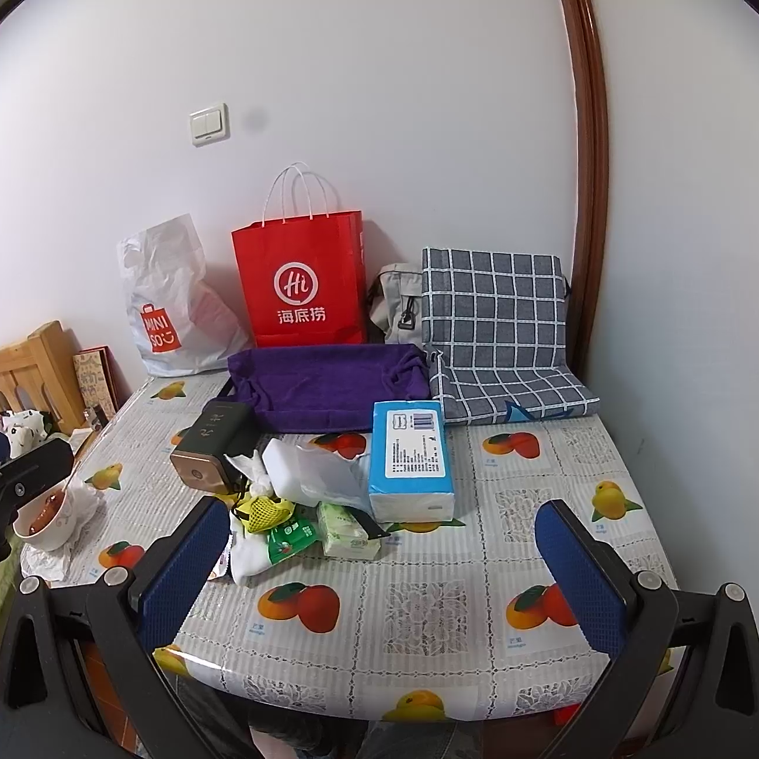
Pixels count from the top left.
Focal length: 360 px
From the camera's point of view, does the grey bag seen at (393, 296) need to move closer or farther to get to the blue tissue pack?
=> closer
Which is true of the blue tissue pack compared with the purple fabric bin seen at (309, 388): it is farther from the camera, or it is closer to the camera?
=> closer
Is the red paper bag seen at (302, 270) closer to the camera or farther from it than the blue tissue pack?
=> farther
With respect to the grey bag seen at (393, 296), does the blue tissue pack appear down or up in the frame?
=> down
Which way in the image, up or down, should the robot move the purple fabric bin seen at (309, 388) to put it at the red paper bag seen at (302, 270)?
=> up
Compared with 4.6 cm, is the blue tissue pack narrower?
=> no
